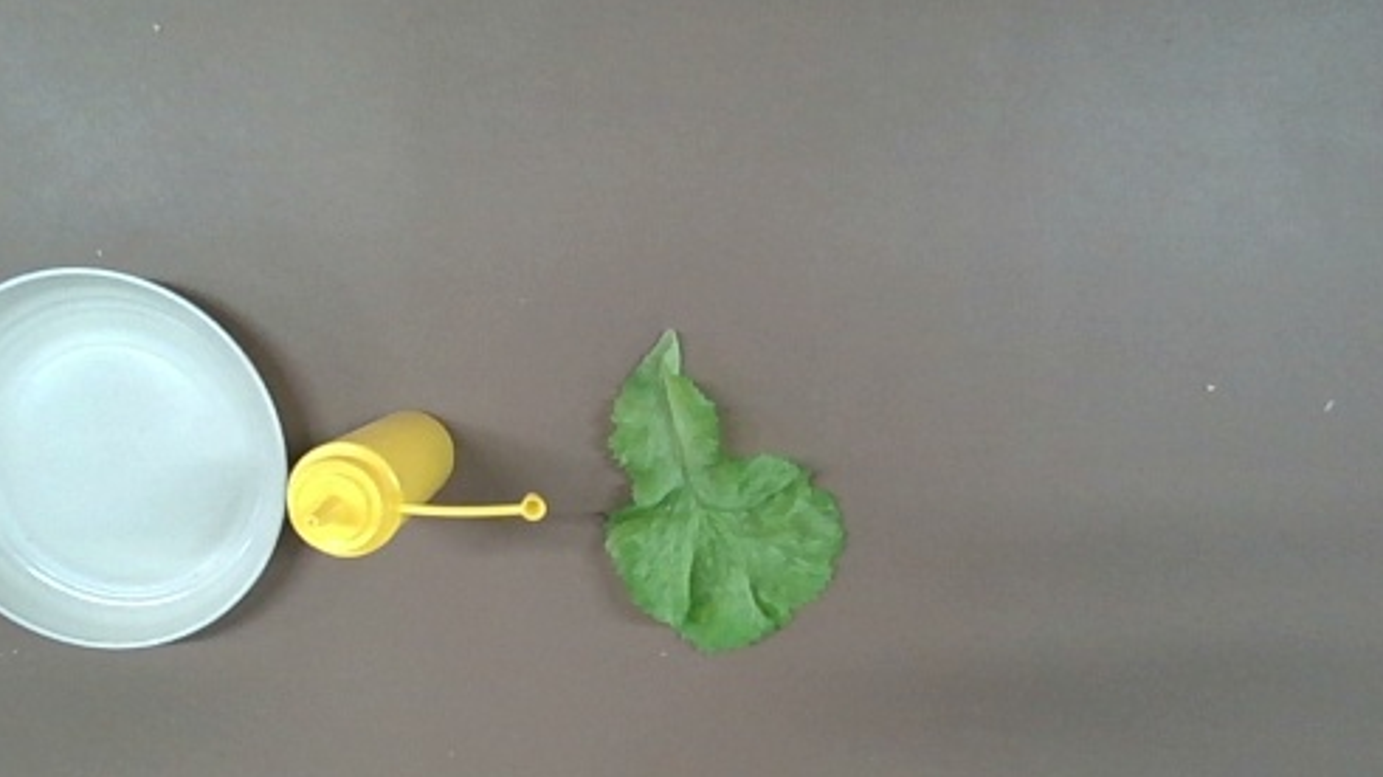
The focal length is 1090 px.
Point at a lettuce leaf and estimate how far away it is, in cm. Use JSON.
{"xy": [722, 541], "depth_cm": 57.8}
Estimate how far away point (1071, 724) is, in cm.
61.0
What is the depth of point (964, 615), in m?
0.60
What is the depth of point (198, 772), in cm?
62.0
